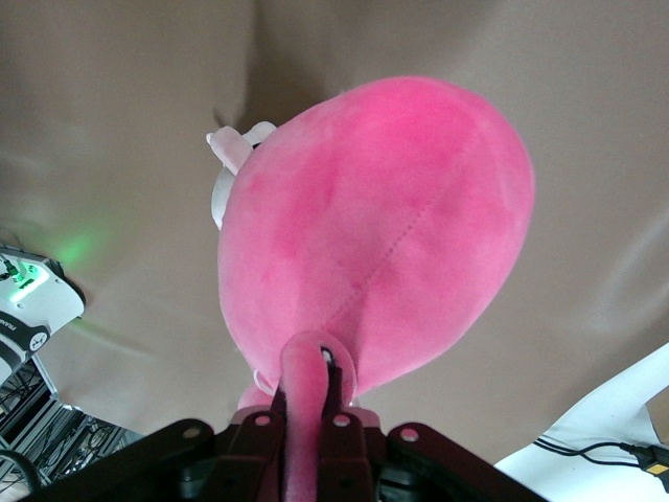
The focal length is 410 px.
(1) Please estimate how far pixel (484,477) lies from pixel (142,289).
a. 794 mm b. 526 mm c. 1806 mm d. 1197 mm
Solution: a. 794 mm
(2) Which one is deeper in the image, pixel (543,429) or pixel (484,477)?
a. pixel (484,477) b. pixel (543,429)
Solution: b. pixel (543,429)
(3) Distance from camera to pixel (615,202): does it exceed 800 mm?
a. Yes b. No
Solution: b. No
